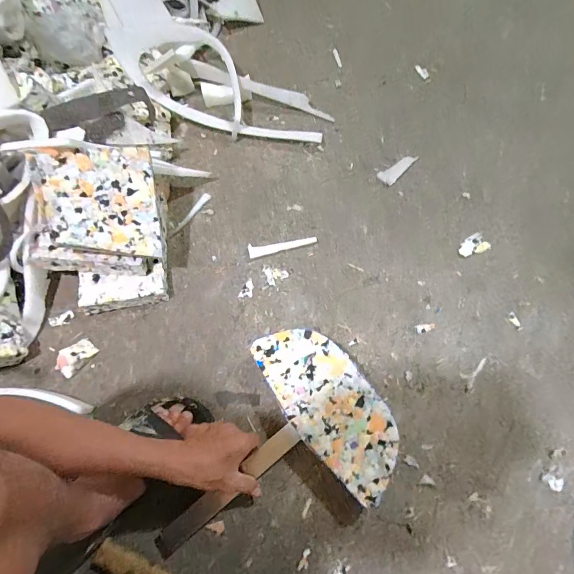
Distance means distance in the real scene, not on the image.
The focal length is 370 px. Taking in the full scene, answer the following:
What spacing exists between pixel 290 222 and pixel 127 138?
0.336 metres

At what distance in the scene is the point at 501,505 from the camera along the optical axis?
0.529m

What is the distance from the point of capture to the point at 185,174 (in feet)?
2.314

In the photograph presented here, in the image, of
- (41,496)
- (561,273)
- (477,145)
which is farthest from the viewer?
(477,145)

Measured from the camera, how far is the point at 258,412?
0.583 meters

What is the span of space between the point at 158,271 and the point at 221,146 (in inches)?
12.32

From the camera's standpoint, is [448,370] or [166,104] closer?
[448,370]

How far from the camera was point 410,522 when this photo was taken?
0.522 m

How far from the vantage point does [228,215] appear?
2.336 feet

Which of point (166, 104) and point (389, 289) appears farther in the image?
point (166, 104)

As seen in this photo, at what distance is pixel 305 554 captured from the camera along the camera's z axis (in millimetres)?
510

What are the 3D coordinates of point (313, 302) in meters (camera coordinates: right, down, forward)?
(0.047, 0.027, 0.647)

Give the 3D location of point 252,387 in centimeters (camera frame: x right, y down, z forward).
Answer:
(-5.6, 16.4, 59.5)

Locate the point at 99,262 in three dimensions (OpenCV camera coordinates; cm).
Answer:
(-31.2, -4.1, 60.6)

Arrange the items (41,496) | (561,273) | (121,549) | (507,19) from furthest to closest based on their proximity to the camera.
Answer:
(507,19)
(561,273)
(121,549)
(41,496)

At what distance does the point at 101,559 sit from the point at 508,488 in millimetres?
581

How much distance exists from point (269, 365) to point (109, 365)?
10.93 inches

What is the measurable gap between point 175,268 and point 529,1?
117.2 cm

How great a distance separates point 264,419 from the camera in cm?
57.6

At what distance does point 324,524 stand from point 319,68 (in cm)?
91.0

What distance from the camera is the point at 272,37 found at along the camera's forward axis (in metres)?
0.911

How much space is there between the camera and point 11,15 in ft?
2.485

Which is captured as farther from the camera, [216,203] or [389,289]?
[216,203]
